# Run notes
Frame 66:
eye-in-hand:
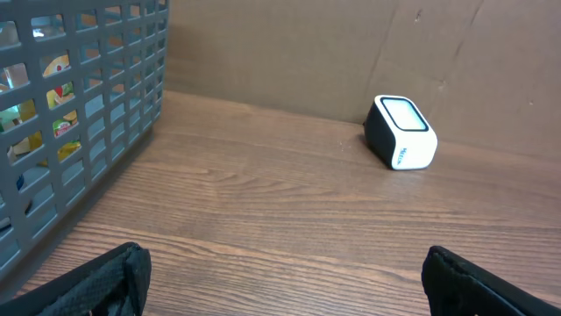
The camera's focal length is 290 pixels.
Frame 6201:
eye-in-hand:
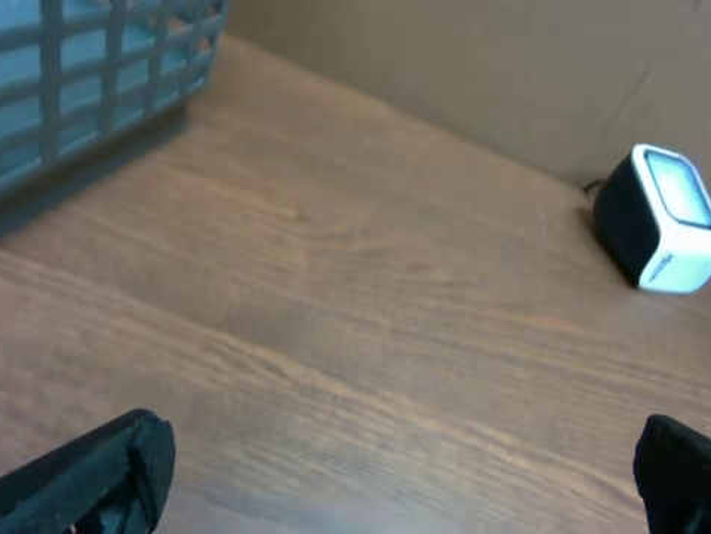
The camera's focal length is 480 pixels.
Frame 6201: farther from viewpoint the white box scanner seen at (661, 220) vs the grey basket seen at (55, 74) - The white box scanner
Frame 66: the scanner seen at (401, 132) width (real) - 4.2 inches
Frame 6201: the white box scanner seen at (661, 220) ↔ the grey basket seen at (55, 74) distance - 17.1 inches
